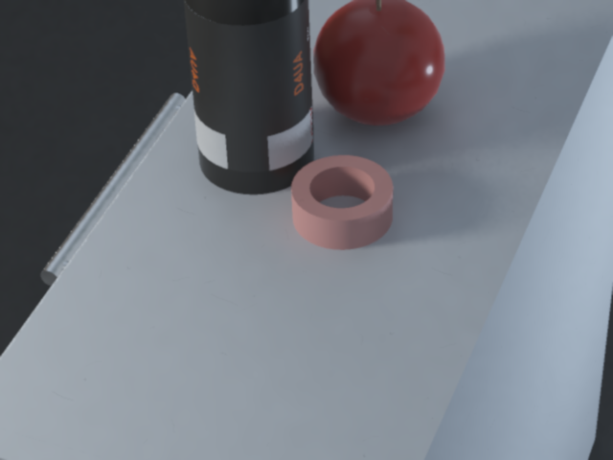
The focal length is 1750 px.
distance point (469, 320) to point (589, 440) (m): 0.519
point-to-point distance point (543, 318)–point (609, 282) (m): 0.250
point (609, 282) z distance from camera (m): 1.209
